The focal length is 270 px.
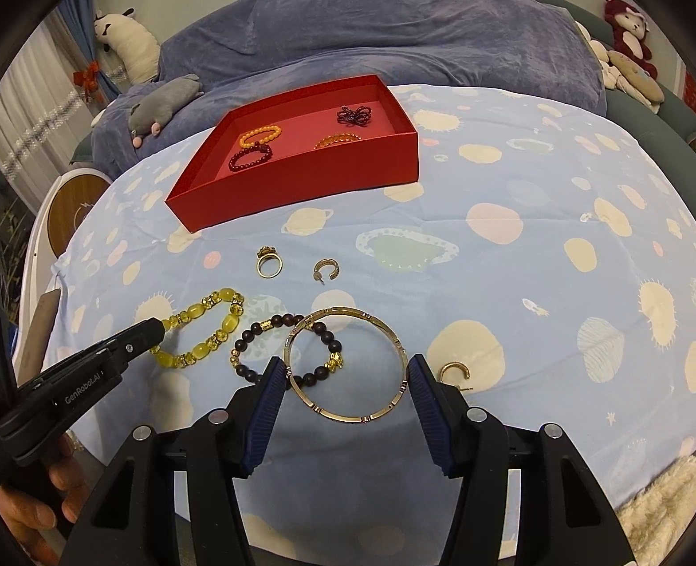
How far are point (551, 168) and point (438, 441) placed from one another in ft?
0.972

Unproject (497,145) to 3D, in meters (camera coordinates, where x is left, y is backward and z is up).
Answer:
(-0.167, -0.248, 0.156)

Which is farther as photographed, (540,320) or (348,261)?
(348,261)

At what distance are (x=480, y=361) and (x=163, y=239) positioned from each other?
0.333 meters

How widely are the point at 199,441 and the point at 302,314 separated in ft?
0.396

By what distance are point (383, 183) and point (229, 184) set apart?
0.135m

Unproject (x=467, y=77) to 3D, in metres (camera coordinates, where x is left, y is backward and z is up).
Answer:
(-0.376, -0.631, 0.656)

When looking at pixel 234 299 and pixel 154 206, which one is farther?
pixel 154 206

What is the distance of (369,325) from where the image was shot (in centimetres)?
16.5

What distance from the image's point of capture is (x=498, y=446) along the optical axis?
0.058 meters

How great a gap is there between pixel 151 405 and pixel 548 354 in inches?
10.99

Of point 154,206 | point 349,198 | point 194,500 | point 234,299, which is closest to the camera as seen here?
point 194,500

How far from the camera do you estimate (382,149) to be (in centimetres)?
20.0

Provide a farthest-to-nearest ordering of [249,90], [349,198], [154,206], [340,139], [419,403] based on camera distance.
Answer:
1. [249,90]
2. [154,206]
3. [340,139]
4. [349,198]
5. [419,403]

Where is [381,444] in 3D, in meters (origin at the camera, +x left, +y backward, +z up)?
(-0.018, -0.125, -0.084)

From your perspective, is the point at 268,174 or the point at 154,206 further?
the point at 154,206

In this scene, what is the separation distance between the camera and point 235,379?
6.32 inches

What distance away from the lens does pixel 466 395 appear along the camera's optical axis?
0.425 feet

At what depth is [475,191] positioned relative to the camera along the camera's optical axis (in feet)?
0.696

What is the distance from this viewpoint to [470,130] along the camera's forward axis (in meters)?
0.273

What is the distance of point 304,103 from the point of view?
355mm

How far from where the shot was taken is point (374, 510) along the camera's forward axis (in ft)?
0.344

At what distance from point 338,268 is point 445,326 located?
8.2 centimetres
